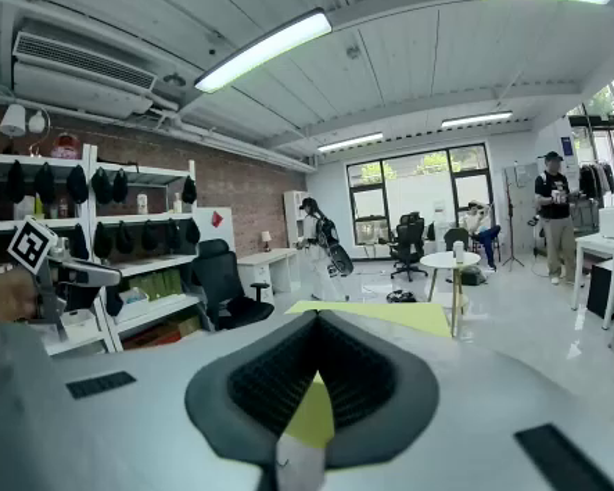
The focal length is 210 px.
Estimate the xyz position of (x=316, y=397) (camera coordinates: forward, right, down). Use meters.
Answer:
(0.804, 0.035, 0.622)

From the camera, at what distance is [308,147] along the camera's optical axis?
6.182 m

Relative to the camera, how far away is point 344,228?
7546 millimetres

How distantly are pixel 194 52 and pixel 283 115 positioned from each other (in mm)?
2333

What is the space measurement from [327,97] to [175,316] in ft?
14.764

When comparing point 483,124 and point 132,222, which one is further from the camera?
point 483,124

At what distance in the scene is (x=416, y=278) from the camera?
473.3 centimetres

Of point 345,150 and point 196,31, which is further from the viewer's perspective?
point 345,150

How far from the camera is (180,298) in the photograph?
2.654 metres

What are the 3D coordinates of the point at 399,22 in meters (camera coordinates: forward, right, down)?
(1.545, 1.089, -2.535)

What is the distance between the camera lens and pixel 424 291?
156.18 inches

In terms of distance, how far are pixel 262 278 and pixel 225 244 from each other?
1.367 m

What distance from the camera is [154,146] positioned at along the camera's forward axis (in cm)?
289.7

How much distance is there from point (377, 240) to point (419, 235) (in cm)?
279.8

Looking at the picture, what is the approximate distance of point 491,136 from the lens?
484.2 centimetres

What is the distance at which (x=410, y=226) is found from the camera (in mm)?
4429

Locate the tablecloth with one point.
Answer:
(390,316)

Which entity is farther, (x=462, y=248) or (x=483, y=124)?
(x=483, y=124)
